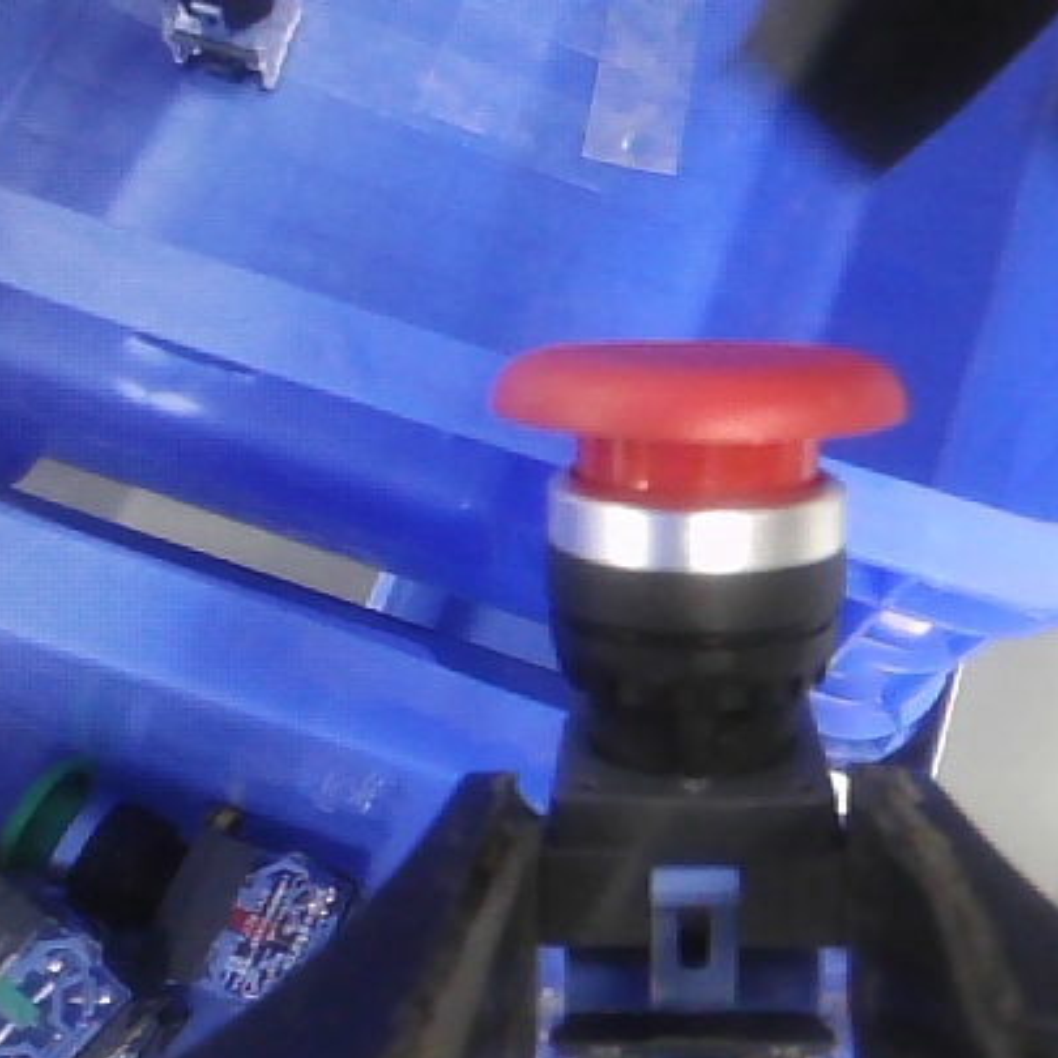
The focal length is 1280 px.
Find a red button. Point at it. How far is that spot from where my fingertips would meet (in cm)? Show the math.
Where the fingertips would meet: pixel (681, 941), depth ≈ 11.6 cm
Red button: pixel (680, 424), depth ≈ 10.7 cm
Ahead = object depth − fingertip depth = 10.7 − 11.6 = -0.9 cm
Right of the fingertips ≈ 0.0 cm
Down from the fingertips ≈ -4.5 cm
Straight-line distance = √(ahead² + right² + down²) = √((-0.9)² + 0.0² + (-4.5)²) = 4.6 cm
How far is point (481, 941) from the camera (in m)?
0.085
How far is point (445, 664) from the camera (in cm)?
19.7
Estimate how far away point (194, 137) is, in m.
0.400
